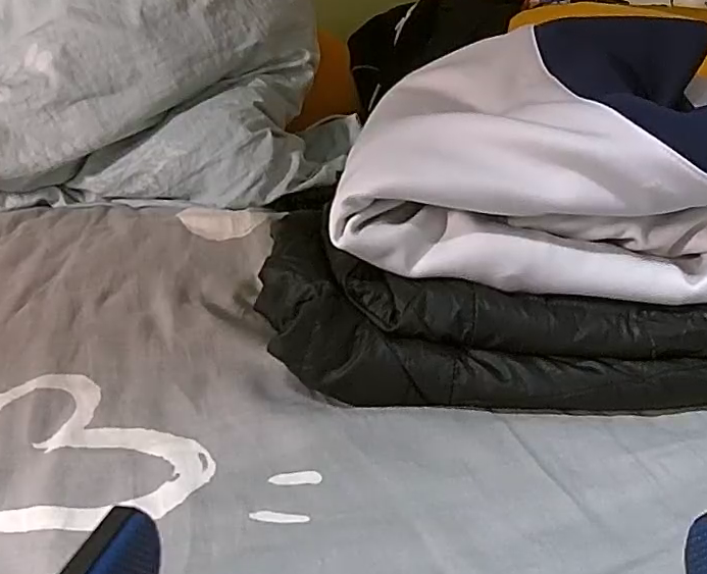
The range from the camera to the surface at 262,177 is 0.582 m.
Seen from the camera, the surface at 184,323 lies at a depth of 0.357 m.
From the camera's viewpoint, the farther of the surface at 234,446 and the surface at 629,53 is the surface at 629,53.
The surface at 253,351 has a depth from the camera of 0.321 m.
